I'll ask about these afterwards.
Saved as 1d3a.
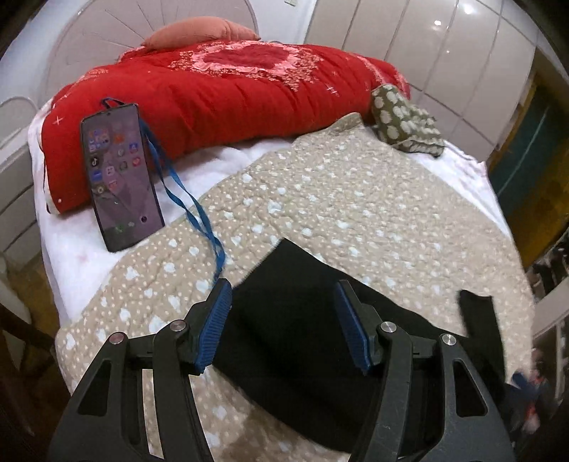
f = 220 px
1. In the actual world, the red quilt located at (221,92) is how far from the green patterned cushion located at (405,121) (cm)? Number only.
53.2
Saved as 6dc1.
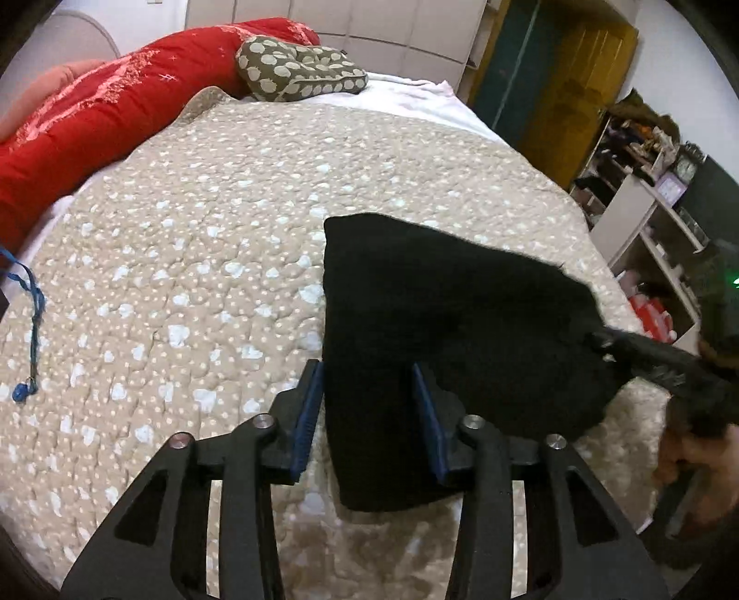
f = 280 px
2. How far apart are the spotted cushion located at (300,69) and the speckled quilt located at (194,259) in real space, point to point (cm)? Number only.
58.0
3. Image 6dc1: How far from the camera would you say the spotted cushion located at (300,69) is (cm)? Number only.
48.1
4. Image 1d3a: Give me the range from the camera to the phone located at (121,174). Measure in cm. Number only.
18.3
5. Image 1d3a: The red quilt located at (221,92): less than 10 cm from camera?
no
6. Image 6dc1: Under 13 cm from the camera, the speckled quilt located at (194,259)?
no
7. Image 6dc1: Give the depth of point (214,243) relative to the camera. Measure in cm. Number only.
20.2
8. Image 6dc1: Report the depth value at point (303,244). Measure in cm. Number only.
21.9
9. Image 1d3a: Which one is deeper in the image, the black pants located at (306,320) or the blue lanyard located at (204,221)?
blue lanyard
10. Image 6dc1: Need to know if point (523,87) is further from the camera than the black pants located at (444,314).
yes
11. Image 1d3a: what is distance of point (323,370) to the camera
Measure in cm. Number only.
15.4
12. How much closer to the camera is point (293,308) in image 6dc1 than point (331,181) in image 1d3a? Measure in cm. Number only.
16.5
